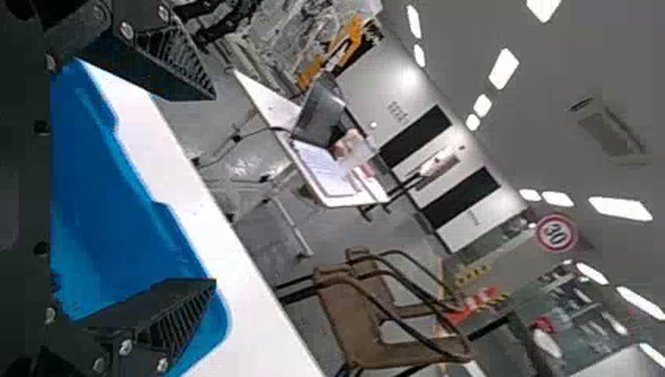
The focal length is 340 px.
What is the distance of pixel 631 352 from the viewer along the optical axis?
7321 mm

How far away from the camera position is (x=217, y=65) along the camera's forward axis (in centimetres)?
334.8

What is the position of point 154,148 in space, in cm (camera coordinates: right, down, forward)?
(-23.8, -5.0, 43.9)

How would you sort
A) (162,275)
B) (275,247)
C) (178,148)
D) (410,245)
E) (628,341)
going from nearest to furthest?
(162,275) < (178,148) < (275,247) < (410,245) < (628,341)

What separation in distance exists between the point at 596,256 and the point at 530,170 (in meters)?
2.209

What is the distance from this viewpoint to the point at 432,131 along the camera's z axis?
8.968 metres

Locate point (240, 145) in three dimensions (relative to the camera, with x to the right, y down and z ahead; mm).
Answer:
(-805, -345, 2821)

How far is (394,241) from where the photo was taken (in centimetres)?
547.9

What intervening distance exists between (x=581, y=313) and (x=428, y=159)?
5.189 m

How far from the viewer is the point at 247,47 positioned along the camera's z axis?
179.17 inches

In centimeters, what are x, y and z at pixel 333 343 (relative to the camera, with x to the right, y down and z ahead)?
(-2.7, 91.2, 198.1)

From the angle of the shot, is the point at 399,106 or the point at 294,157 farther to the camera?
the point at 399,106

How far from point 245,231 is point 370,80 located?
7.422m

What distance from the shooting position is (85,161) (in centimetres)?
28.1

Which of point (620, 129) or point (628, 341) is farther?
point (628, 341)

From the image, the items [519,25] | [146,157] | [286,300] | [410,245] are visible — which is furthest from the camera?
[410,245]

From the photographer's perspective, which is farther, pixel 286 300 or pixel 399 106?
pixel 399 106

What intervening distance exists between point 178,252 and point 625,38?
3462 millimetres

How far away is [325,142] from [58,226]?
4.003 feet

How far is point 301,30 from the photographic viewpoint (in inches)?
185.73

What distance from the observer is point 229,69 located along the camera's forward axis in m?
3.371

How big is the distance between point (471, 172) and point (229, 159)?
8.087 meters

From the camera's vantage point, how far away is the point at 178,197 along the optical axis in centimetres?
41.8
